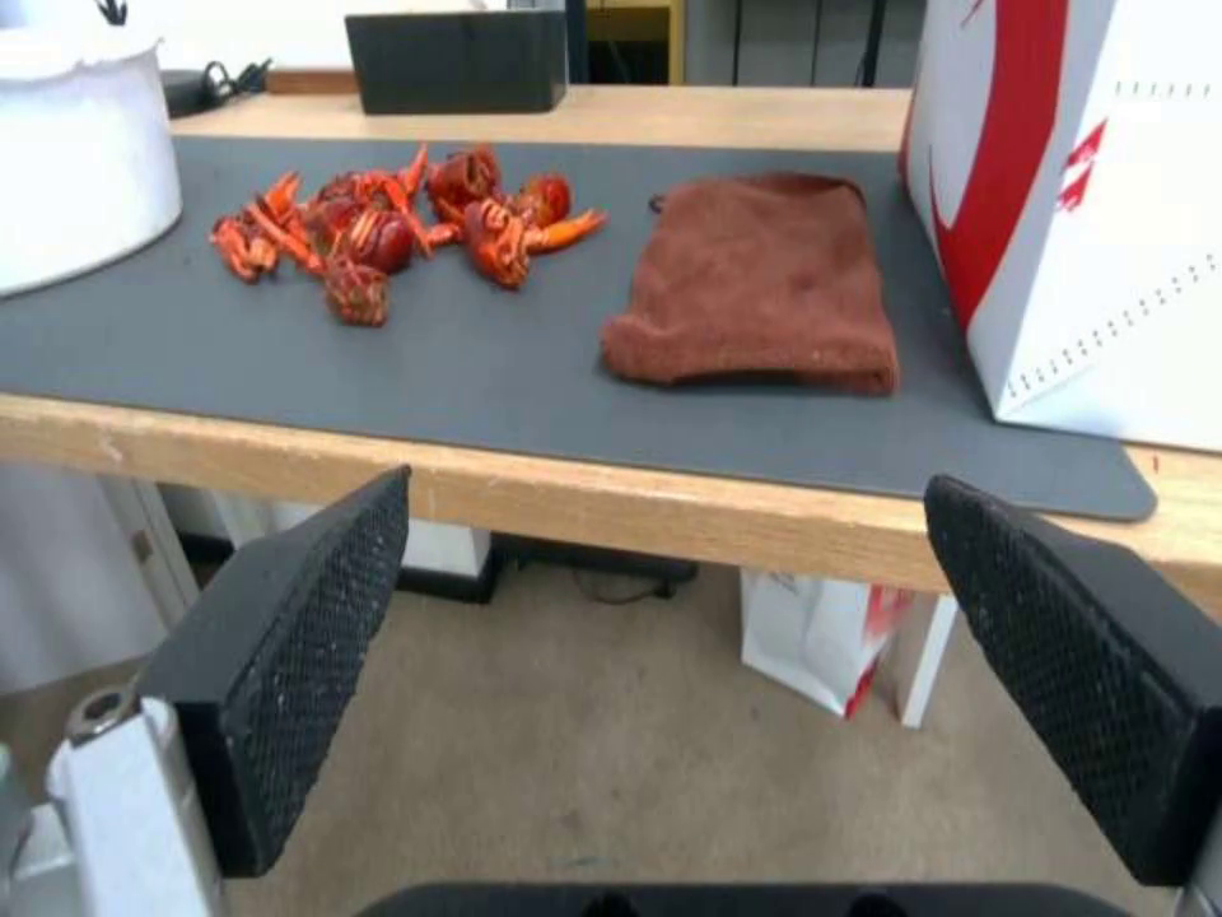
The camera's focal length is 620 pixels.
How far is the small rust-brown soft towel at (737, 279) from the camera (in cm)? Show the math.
Physical span: about 12.6 cm
Opposite edges: (636, 274), (880, 286)
Span in the image = sqrt((880 - 636)^2 + (286 - 274)^2) = 244 px
Distance = focal length * physical span / span in the image = 620 * 12.6 / 244 = 32.0 cm
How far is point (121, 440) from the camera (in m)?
0.283
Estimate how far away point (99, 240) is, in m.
0.402
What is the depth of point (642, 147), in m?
0.581
